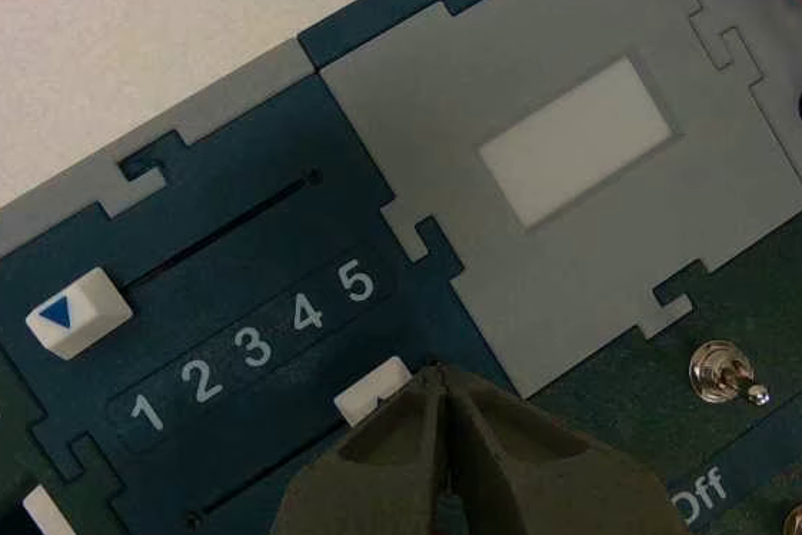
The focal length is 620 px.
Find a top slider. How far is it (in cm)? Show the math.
Position in the image: (77, 313)
Opposite edges: (61, 291), (96, 341)
Span in pixels = sqrt((96 - 61)**2 + (341 - 291)**2) = 61 px
True span ~ 1.4 cm
Depth = focal length * true span / span in pixels = 620 * 1.4 / 61 = 14.2 cm
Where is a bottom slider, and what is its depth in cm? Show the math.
Position in the image: (372, 386)
Opposite edges: (340, 414), (405, 365)
Span in pixels = sqrt((405 - 340)**2 + (414 - 365)**2) = 81 px
True span ~ 1.9 cm
Depth = focal length * true span / span in pixels = 620 * 1.9 / 81 = 14.5 cm
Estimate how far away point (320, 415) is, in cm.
15.2
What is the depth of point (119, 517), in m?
0.15
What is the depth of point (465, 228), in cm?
15.8
